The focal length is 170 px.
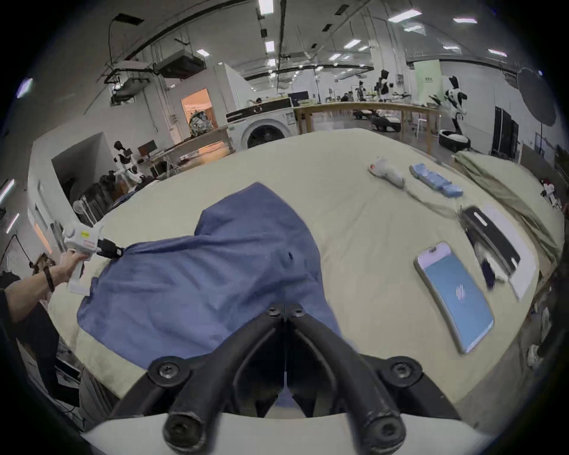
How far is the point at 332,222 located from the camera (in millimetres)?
289

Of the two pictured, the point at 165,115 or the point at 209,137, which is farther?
the point at 165,115

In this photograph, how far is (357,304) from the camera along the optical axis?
0.175 meters

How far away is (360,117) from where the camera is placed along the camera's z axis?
4980 millimetres

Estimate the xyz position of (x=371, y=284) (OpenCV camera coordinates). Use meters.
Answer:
(0.110, 0.072, 0.188)

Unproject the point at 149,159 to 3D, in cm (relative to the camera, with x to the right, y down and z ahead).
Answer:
(-434.0, -220.7, 400.1)

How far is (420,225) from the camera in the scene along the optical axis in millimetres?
232

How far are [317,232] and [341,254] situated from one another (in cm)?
6.0

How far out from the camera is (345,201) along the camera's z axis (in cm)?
32.6

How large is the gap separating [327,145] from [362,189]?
416 mm

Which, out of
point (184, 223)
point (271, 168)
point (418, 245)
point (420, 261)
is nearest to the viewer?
point (420, 261)

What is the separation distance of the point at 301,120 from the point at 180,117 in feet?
20.392

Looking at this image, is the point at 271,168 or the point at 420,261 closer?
the point at 420,261

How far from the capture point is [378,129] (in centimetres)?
319.1

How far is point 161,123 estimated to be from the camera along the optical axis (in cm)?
419.3

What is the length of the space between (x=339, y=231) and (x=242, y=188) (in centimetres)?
32.8

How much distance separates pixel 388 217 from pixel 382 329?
0.645ft

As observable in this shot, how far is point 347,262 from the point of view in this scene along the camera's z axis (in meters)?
0.221

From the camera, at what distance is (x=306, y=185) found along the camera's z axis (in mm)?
412

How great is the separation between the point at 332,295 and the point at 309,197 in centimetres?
23.2

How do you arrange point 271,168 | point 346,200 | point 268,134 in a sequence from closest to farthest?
point 346,200
point 271,168
point 268,134

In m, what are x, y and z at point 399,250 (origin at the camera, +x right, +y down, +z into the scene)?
(0.170, 0.033, 0.211)

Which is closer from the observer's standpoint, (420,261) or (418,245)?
(420,261)
